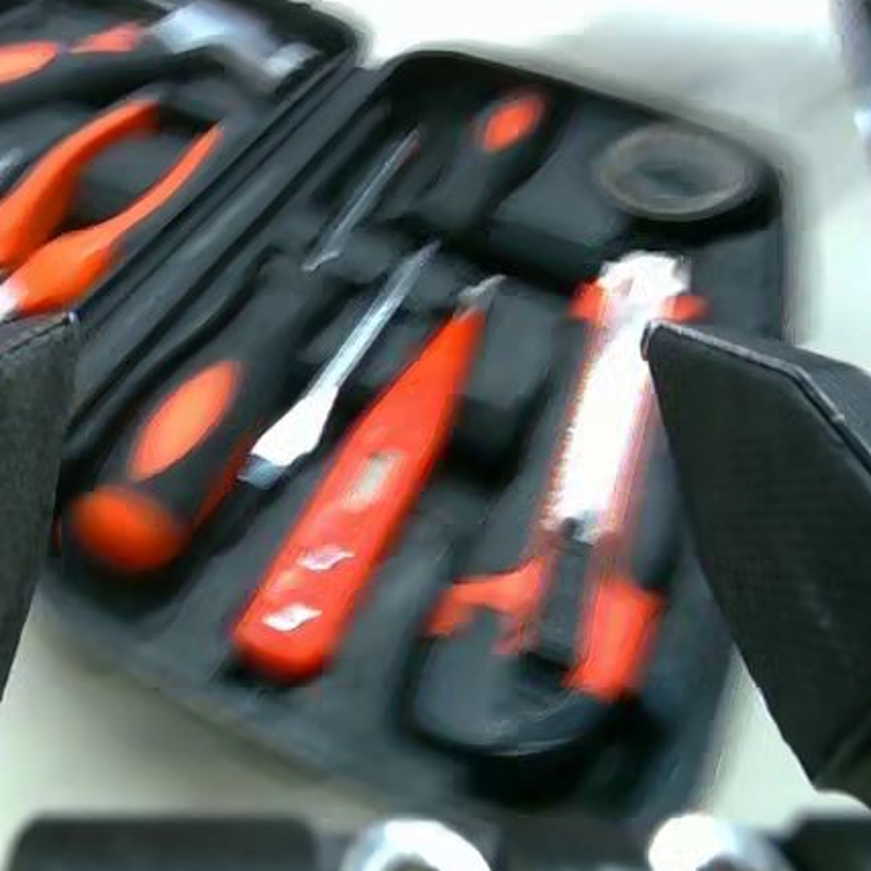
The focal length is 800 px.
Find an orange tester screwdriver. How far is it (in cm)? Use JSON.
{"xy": [288, 633], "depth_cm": 15.4}
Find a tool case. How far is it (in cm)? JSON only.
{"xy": [296, 147], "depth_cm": 24.6}
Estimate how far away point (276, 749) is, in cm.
14.7
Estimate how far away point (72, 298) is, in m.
0.197
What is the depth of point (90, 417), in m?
0.175
